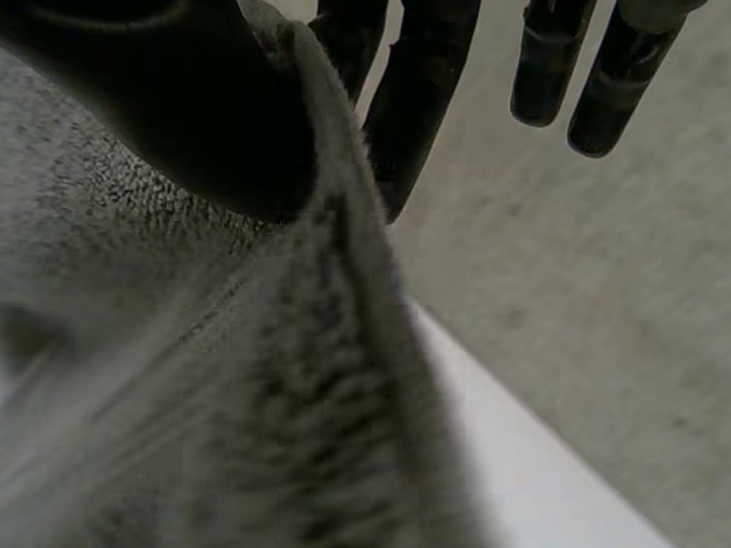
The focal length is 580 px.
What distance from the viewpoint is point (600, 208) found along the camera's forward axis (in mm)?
614

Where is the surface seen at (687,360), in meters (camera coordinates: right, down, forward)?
(0.328, 0.088, 0.587)

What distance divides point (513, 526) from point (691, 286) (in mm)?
295

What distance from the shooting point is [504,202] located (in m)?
0.667

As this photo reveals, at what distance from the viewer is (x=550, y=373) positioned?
0.662 meters

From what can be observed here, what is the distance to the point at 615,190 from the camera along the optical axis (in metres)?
0.604

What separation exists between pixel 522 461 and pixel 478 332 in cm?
16.2

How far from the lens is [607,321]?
2.042 feet

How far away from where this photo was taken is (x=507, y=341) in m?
0.683

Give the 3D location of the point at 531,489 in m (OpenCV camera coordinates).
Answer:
(0.166, 0.216, 0.578)

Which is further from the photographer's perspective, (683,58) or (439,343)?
(439,343)

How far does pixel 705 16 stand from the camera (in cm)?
54.5

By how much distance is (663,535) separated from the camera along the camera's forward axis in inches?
24.40

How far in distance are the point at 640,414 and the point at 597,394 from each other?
0.154 feet

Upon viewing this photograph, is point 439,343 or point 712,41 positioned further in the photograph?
point 439,343

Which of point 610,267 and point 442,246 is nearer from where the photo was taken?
point 610,267

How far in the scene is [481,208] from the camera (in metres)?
0.682

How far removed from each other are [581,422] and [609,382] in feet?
0.190

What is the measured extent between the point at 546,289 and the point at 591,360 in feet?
0.300

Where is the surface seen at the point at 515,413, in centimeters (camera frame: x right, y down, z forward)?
(17.1, 15.9, 66.0)

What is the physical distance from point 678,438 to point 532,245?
25.2 cm
